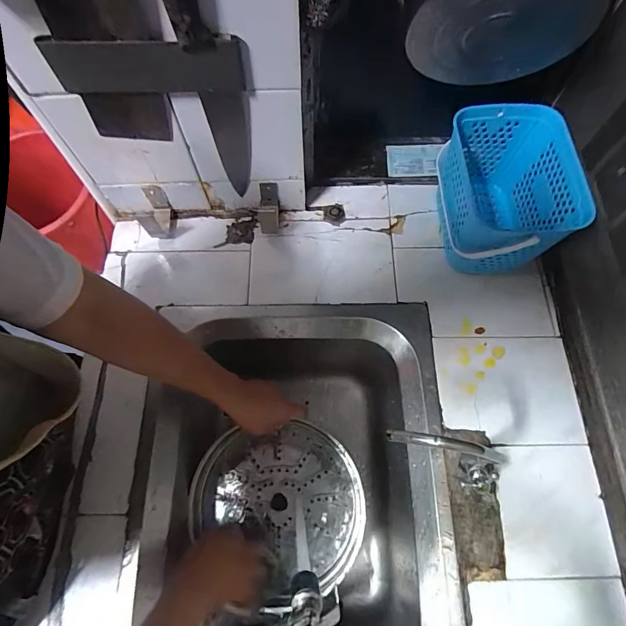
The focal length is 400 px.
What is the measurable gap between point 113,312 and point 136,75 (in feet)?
0.827

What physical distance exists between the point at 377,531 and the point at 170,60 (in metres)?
0.728

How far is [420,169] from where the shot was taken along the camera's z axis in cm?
65.9

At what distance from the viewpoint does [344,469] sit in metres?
0.586

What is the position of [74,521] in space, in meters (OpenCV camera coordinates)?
(-0.291, 0.255, 0.487)

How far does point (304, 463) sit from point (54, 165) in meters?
0.699

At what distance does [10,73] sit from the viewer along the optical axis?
0.431 metres

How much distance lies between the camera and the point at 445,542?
0.475m

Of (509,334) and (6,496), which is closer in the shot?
(6,496)

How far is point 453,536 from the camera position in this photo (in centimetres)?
47.6

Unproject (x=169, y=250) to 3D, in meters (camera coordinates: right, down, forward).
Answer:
(-0.226, -0.098, 0.627)

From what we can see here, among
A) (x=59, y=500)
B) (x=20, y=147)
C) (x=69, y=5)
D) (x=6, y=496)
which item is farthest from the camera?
(x=20, y=147)

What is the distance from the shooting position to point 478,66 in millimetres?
475

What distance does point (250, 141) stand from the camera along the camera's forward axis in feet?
1.715

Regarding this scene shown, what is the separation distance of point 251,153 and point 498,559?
1.951ft

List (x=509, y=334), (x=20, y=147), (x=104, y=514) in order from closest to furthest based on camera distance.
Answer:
(x=104, y=514), (x=509, y=334), (x=20, y=147)

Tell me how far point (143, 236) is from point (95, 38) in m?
0.297

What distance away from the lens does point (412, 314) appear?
589 millimetres

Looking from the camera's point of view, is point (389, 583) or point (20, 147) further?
point (20, 147)

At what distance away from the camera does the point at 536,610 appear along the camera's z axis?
1.503 ft

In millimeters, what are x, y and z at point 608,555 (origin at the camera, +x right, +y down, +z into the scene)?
(355, 292, 480)

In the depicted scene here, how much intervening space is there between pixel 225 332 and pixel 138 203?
0.249m

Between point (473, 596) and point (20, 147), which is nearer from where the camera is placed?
point (473, 596)
